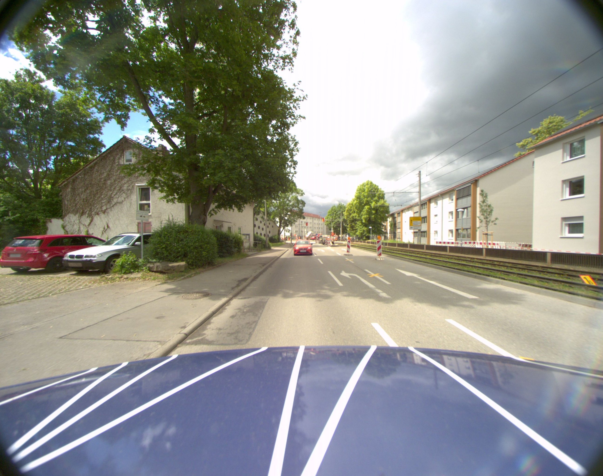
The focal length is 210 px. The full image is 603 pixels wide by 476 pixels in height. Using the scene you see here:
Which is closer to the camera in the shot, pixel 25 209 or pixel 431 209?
pixel 25 209

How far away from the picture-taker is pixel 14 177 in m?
17.3

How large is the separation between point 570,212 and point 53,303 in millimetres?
26426

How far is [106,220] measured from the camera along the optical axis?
1569 cm

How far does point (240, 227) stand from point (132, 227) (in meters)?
9.84

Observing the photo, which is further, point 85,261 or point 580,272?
point 580,272

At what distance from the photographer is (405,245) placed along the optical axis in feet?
91.7

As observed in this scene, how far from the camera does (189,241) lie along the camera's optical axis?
29.3 feet

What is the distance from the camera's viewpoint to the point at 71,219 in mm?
16142

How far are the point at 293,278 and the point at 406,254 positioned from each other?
15.9 metres

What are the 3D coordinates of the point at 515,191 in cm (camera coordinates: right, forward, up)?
(2346, 2338, 538)

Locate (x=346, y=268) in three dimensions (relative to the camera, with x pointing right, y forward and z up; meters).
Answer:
(2.40, 11.61, -1.52)

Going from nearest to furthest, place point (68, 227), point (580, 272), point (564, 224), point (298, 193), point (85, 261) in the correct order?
point (85, 261) < point (580, 272) < point (564, 224) < point (68, 227) < point (298, 193)

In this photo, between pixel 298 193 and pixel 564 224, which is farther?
pixel 298 193

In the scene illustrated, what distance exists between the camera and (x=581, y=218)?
46.0ft

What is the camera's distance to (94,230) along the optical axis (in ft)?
52.0

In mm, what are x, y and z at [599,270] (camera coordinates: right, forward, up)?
(12405, 8856, -1262)

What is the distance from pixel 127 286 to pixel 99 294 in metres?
1.04

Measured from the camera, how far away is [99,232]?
15.8 m

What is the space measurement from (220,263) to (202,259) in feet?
9.42

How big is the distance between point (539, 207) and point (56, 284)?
28588 millimetres

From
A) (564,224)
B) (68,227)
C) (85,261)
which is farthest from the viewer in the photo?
(68,227)

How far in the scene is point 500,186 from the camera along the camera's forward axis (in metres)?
23.6
